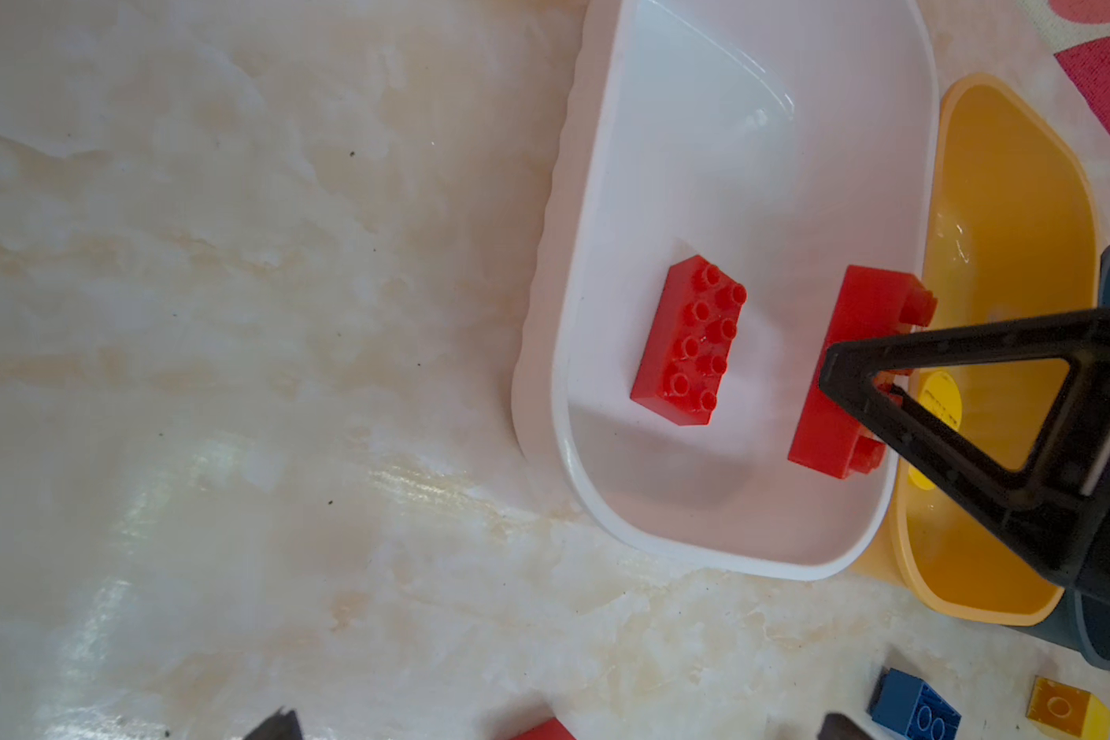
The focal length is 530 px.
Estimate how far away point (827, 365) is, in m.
0.17
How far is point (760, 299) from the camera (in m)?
0.28
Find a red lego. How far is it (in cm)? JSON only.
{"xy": [675, 386], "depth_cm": 22.7}
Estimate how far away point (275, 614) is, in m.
0.18
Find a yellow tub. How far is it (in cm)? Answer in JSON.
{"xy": [1011, 245], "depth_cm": 33.5}
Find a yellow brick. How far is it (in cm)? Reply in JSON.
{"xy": [1069, 714], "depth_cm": 37.9}
